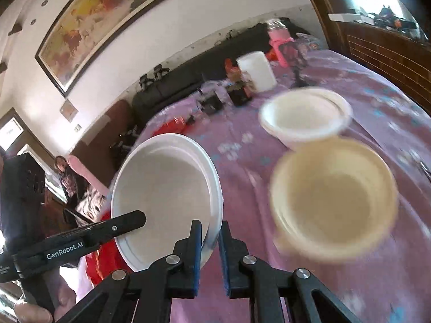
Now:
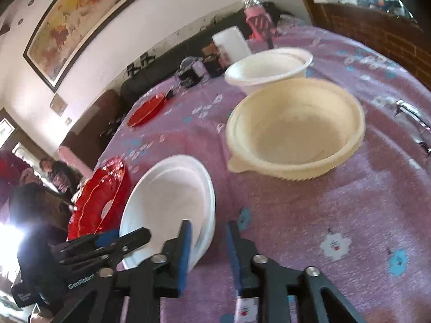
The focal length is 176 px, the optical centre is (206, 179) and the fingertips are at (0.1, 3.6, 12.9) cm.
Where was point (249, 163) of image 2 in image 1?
[295, 246]
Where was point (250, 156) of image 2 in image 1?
[296, 236]
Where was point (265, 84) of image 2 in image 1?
[309, 142]
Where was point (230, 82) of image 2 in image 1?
[268, 130]
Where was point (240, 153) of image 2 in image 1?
[285, 228]
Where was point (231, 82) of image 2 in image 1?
[269, 130]
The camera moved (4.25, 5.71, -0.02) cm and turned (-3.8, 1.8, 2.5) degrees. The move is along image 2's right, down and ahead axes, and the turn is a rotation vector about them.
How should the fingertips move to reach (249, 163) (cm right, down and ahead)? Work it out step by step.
Same point in image 1: (295, 246)
Lens distortion: too large to triangulate
Estimated depth ≈ 14.1 cm
Right of the camera = (x - centre x) × depth / focal length = (249 - 206) × 14.1 / 176 = 3.4 cm
Down from the camera = (y - centre y) × depth / focal length = (163 - 179) × 14.1 / 176 = -1.3 cm
From the fingertips = (right, down, depth) - fingertips = (3.4, -1.3, 14.1) - (0.1, 3.6, 12.9) = (3.3, -4.9, 1.2) cm
Would closing now pinch that exact spot? no
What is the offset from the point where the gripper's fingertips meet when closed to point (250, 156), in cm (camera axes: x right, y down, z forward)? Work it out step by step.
Same point in image 1: (296, 236)
Lens distortion: too large to triangulate
Estimated depth ≈ 14.7 cm
Right of the camera = (x - centre x) × depth / focal length = (250 - 206) × 14.7 / 176 = 3.7 cm
Down from the camera = (y - centre y) × depth / focal length = (156 - 179) × 14.7 / 176 = -1.9 cm
From the fingertips = (right, down, depth) - fingertips = (3.7, -1.9, 14.7) - (0.1, 3.6, 12.9) = (3.6, -5.5, 1.8) cm
Would closing now pinch that exact spot? no
